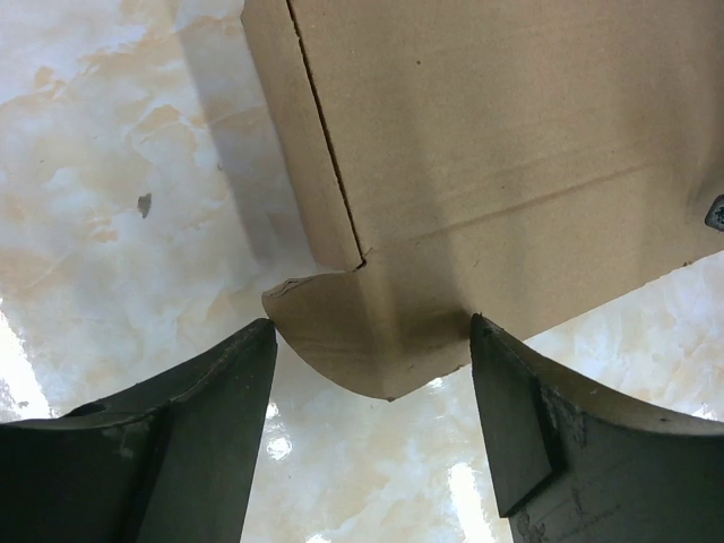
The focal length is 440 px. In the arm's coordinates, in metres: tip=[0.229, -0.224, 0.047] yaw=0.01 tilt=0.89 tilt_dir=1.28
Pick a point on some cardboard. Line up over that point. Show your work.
Cardboard: at (509, 161)
Spot straight below the gripper: (370, 329)
Error right in the picture ≈ 0.041 m
Error up in the picture ≈ 0.055 m
Picture right, in the arm's axes = (cos(yaw), sin(yaw)) = (cos(0.01), sin(0.01)) = (1.000, 0.010)
Picture up, in the arm's axes = (-sin(yaw), cos(yaw)) = (-0.010, 1.000)
Move = error right × picture right + error up × picture up = 0.041 × (1.000, 0.010) + 0.055 × (-0.010, 1.000) = (0.040, 0.055) m
Goal = tip + move = (0.229, -0.224) + (0.040, 0.055) = (0.269, -0.169) m
Distance to move = √(0.040² + 0.055²) = 0.068 m
Already lined up (within 0.02 m)? 0.068 ≥ 0.02, so no
